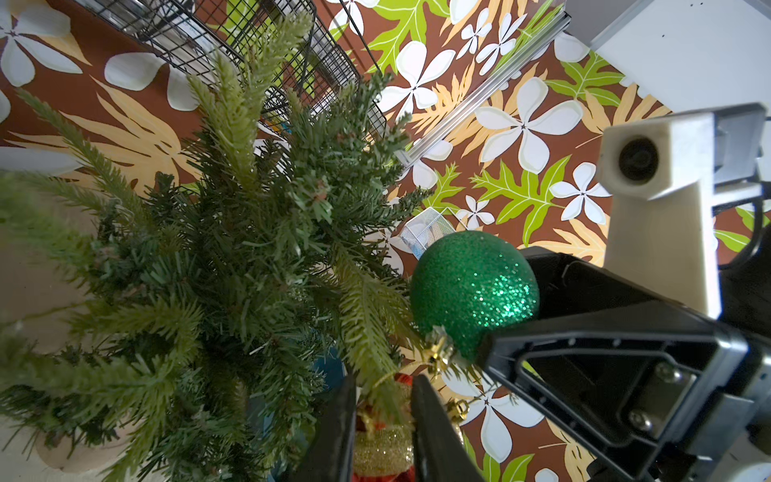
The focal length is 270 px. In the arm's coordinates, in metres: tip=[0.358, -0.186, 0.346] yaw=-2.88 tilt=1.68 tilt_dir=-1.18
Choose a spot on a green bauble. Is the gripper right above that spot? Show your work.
Green bauble: pixel (475, 286)
Where the gripper would land: (384, 390)
Offset right in the picture ≈ 0.002 m
Offset up in the picture ≈ 0.020 m
Picture right, in the arm's axes = (cos(yaw), sin(yaw)) = (cos(-2.88), sin(-2.88)) = (-0.966, -0.259)
Picture up, in the arm's axes = (-sin(yaw), cos(yaw)) = (0.259, -0.966)
Move = offset right × picture right + offset up × picture up = 0.002 × (-0.966, -0.259) + 0.020 × (0.259, -0.966) = (0.003, -0.020) m
Goal = tip + move = (0.358, -0.186) + (0.003, -0.020) = (0.361, -0.206) m
Distance to move = √(0.003² + (-0.020)²) = 0.02022 m
Lined up (within 0.02 m)? 0.02022 ≥ 0.02, so no
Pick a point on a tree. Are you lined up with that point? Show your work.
Tree: pixel (234, 275)
Where the gripper would land: (384, 390)
Offset right in the picture ≈ -0.065 m
Offset up in the picture ≈ 0.057 m
Picture right, in the arm's axes = (cos(yaw), sin(yaw)) = (cos(-2.88), sin(-2.88)) = (-0.966, -0.259)
Picture up, in the arm's axes = (-sin(yaw), cos(yaw)) = (0.259, -0.966)
Move = offset right × picture right + offset up × picture up = -0.065 × (-0.966, -0.259) + 0.057 × (0.259, -0.966) = (0.078, -0.038) m
Goal = tip + move = (0.358, -0.186) + (0.078, -0.038) = (0.436, -0.224) m
Distance to move = √(0.078² + (-0.038)²) = 0.087 m
Lined up (within 0.02 m)? 0.087 ≥ 0.02, so no
